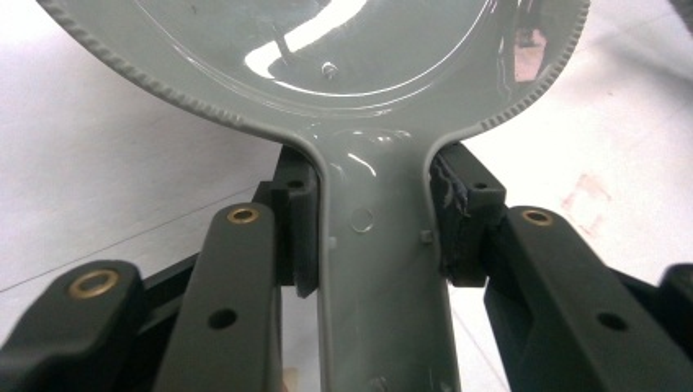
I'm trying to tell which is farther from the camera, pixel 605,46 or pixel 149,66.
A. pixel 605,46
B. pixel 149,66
A. pixel 605,46
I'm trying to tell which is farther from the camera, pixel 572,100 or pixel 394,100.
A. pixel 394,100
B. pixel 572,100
B. pixel 572,100
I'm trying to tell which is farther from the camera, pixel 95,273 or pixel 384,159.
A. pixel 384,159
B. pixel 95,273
A. pixel 384,159
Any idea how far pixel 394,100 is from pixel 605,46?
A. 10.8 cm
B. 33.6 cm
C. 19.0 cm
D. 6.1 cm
B. 33.6 cm
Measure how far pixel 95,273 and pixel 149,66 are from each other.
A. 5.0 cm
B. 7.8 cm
A. 5.0 cm
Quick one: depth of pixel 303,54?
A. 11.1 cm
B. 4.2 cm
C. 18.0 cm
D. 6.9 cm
A. 11.1 cm
